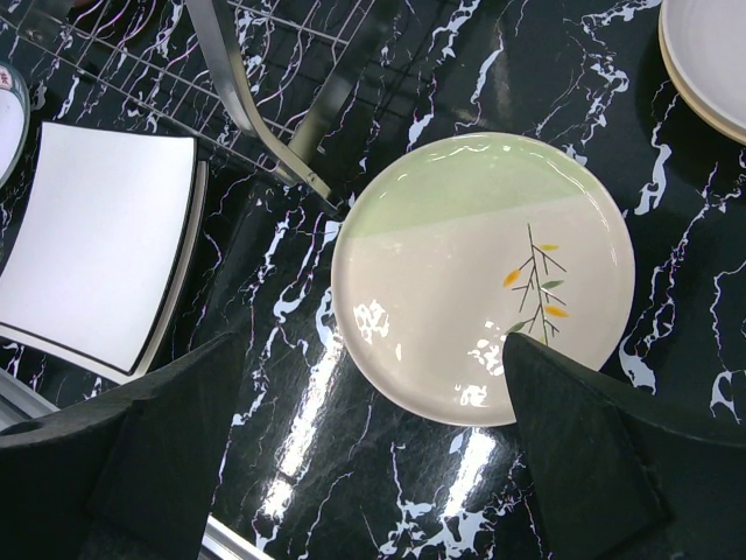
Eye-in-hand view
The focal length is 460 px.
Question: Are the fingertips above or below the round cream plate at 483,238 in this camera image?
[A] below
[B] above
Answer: A

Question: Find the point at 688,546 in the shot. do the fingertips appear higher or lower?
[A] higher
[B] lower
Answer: A

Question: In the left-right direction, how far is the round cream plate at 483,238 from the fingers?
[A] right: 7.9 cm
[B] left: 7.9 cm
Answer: A

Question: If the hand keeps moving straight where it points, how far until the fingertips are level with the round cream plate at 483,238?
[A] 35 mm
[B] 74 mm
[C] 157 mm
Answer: C

